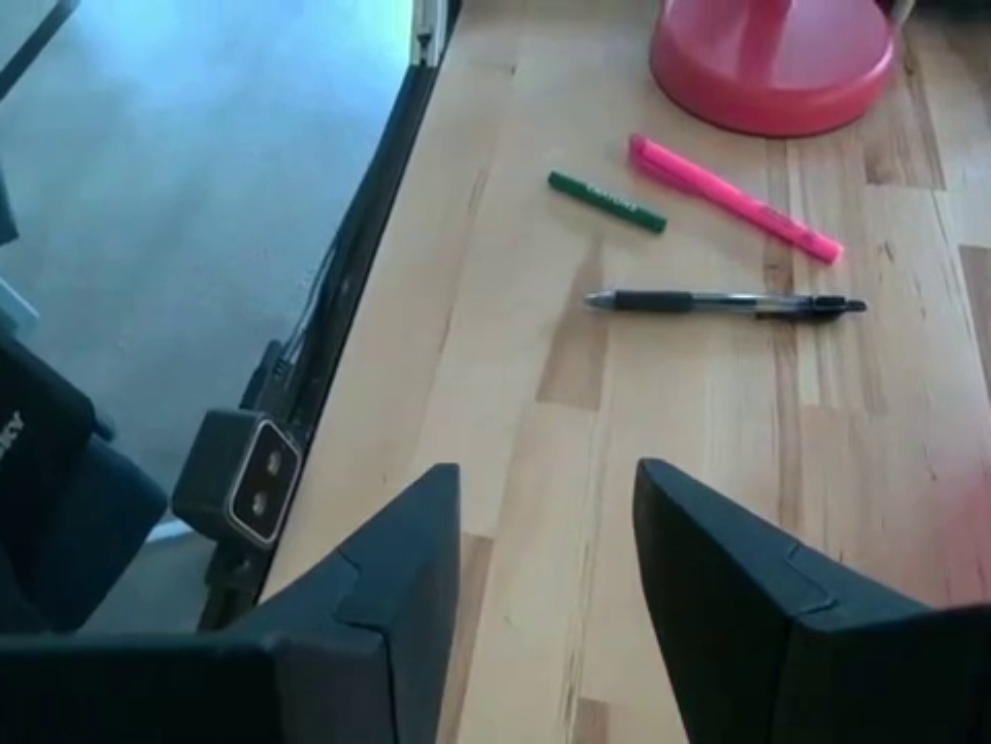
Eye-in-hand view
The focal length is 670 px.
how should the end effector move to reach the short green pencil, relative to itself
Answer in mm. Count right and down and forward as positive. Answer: +51, -19, +298
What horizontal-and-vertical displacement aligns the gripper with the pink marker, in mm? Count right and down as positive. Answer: +107, -29
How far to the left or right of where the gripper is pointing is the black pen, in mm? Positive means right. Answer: +71
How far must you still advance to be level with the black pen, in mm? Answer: 237
